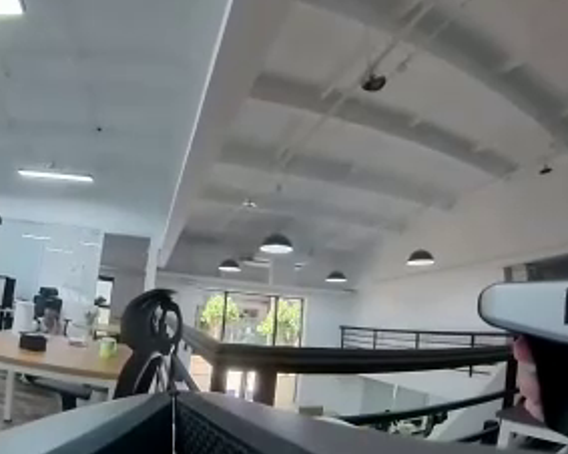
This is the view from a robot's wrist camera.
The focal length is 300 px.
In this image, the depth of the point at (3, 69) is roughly 241 centimetres.
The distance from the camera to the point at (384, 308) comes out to 712 centimetres.
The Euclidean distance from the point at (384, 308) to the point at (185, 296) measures 449 centimetres.
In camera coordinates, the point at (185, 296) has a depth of 576 centimetres.
